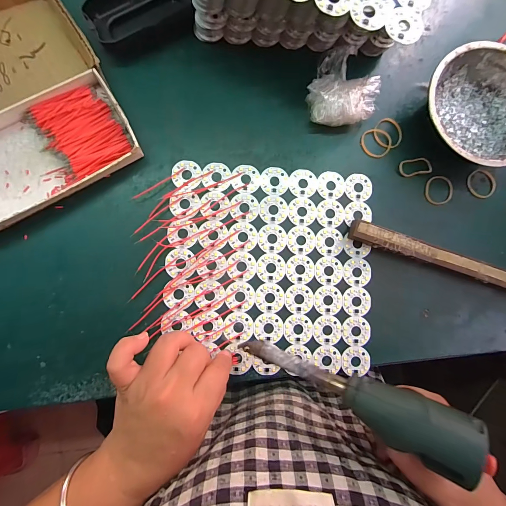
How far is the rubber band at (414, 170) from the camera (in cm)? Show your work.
Endpoints: (397, 170), (431, 164)
Physical span: about 3.7 cm
Span in the image = sqrt((431 - 397)^2 + (170 - 164)^2) = 35 px
Focal length: about 290 px
Distance from the camera = focal length * physical span / span in the image = 290 * 3.7 / 35 = 30.7 cm
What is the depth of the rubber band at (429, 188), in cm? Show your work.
Endpoints: (438, 175), (438, 205)
Physical span: about 3.4 cm
Span in the image = 205 - 175 = 30 px
Distance from the camera = focal length * physical span / span in the image = 290 * 3.4 / 30 = 32.9 cm
